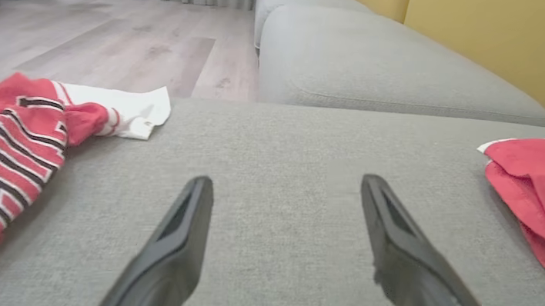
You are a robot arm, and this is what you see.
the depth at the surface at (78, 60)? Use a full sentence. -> From the viewpoint of this photo, the surface at (78, 60) is 67.8 in away.
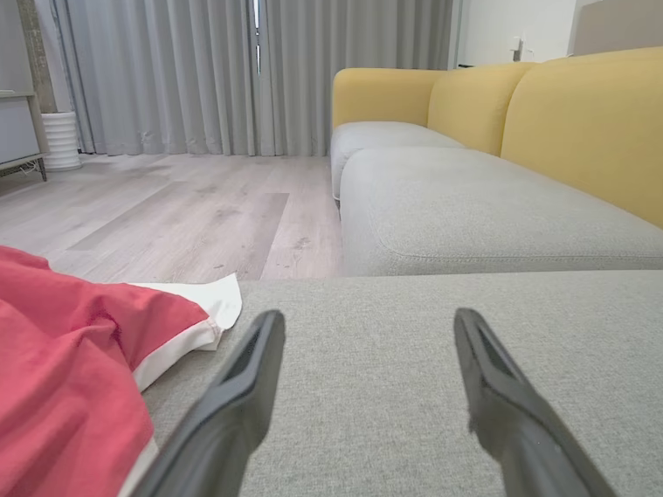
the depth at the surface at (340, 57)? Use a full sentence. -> From the viewpoint of this photo, the surface at (340, 57) is 137.8 in away.
